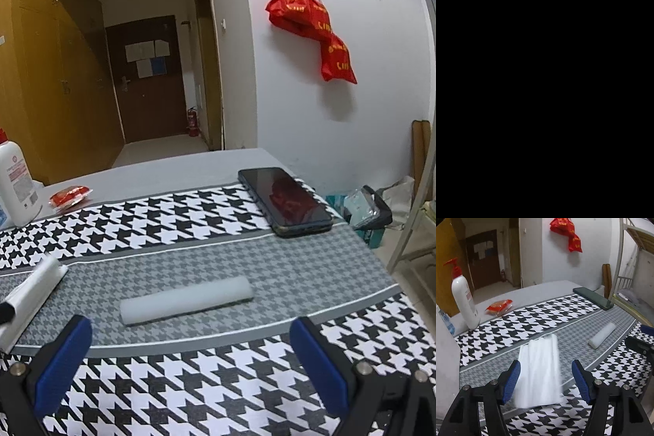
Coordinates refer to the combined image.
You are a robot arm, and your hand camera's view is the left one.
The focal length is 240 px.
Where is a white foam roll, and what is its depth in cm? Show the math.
Location: (185, 301)
Edges: (120, 314), (252, 287)
Span in pixels = √((252 - 120)² + (314 - 287)²) = 135 px
Actual span ≈ 10.8 cm
Depth = focal length · actual span / span in pixels = 240 · 10.8 / 135 = 19.2 cm
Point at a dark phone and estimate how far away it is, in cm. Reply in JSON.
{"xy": [287, 203], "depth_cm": 27.4}
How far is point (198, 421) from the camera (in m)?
0.12
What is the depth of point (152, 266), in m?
0.23
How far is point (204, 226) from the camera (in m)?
0.27
